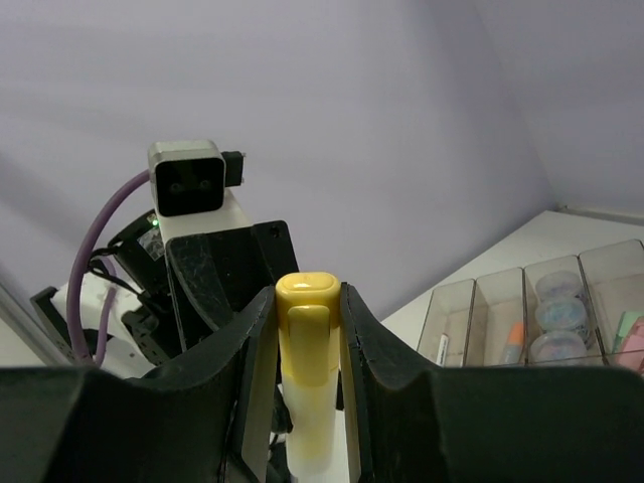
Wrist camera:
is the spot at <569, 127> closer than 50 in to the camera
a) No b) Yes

b)

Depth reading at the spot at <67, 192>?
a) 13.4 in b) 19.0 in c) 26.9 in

c)

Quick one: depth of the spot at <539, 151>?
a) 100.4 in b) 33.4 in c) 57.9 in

b)

